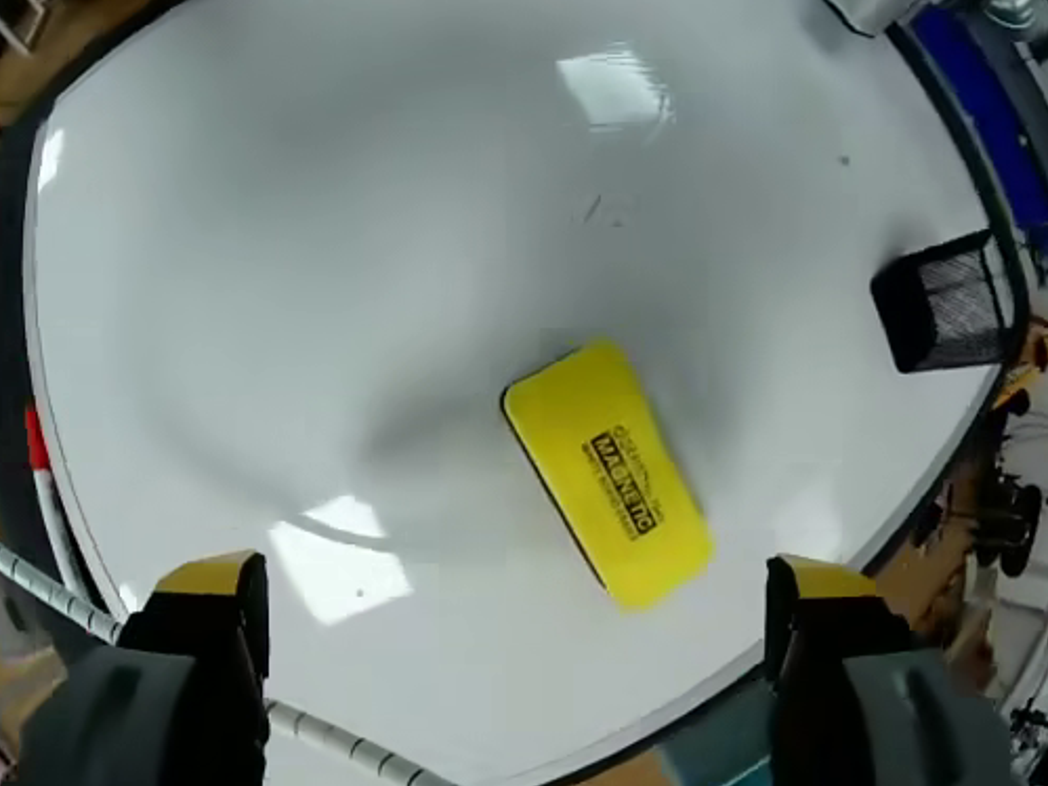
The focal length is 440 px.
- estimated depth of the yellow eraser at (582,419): 166 millimeters
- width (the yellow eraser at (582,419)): 48 millimeters
